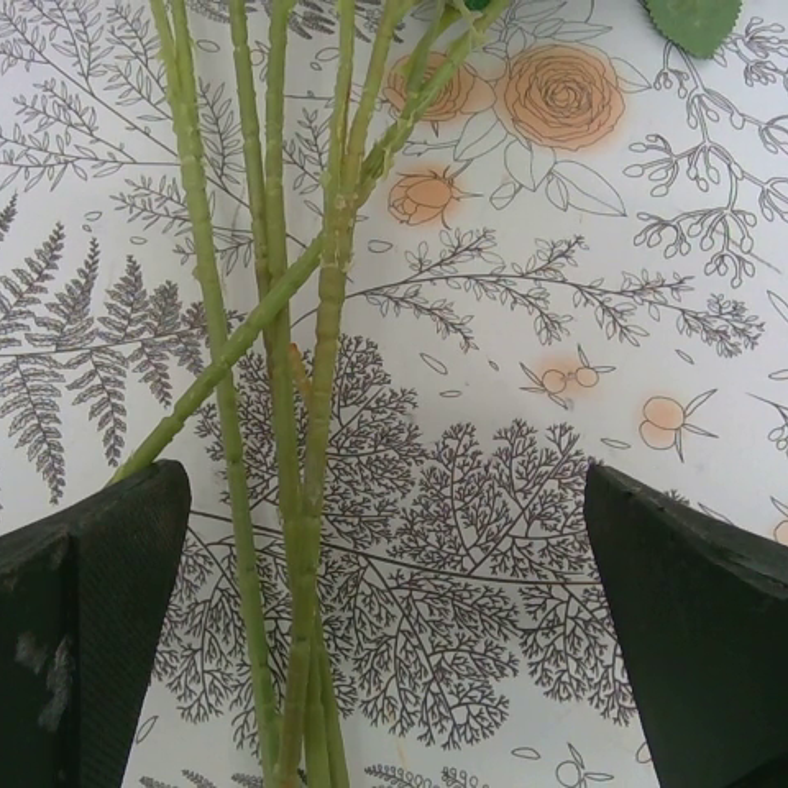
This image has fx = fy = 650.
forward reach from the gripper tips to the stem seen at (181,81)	4.9 in.
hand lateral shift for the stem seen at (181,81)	Left 2.6 in.
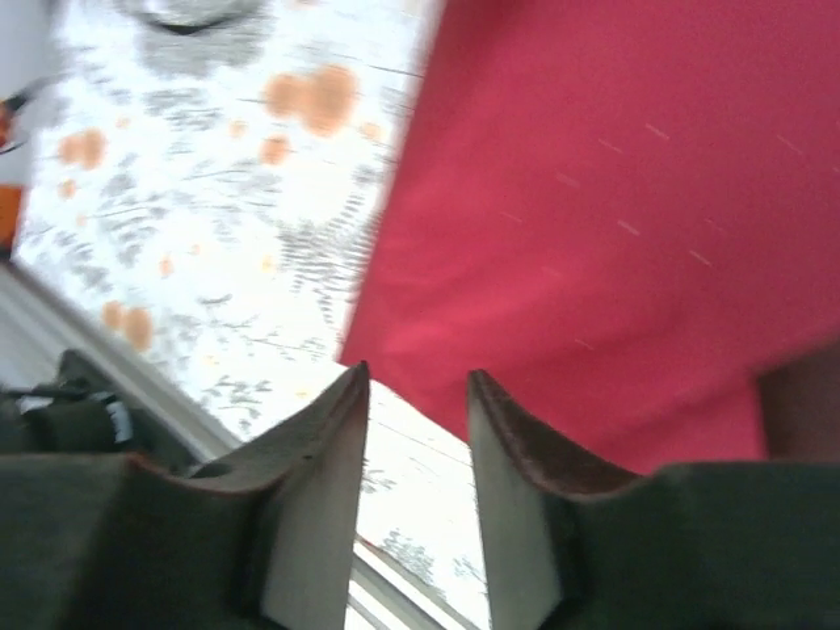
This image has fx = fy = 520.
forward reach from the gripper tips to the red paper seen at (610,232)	3.5 in.
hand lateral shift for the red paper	Right 3.3 in.
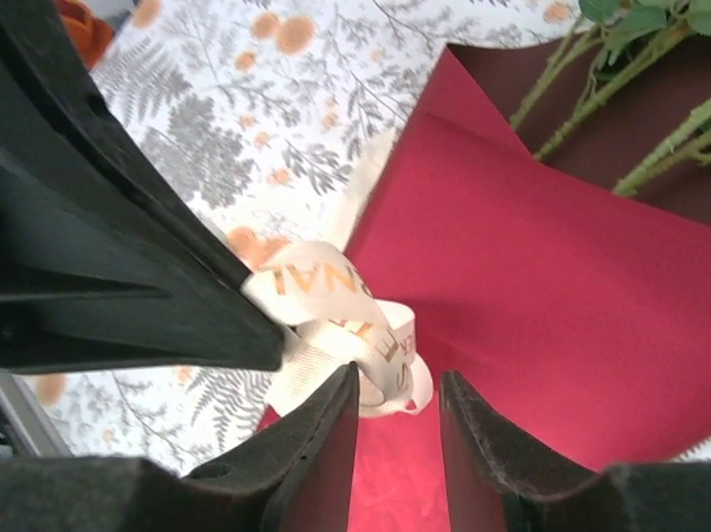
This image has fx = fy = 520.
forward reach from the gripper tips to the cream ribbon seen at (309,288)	0.6 in.
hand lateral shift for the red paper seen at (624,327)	Right 4.8 in.
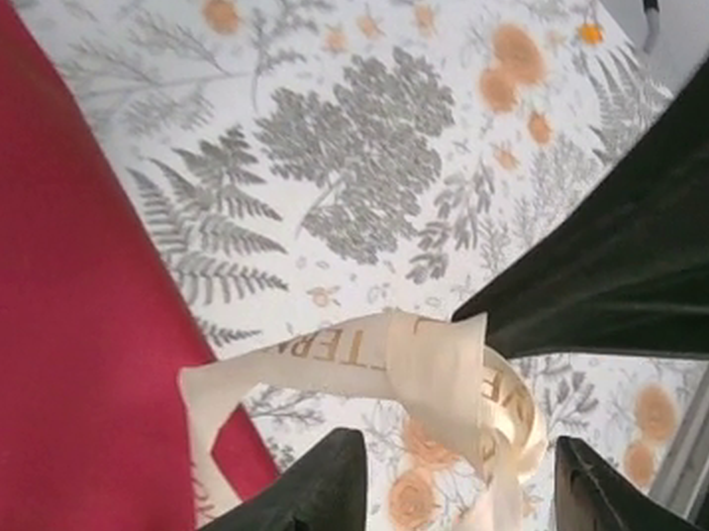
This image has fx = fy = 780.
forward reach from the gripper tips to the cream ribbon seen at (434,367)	1.3 in.
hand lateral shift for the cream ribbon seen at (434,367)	Left 0.2 in.
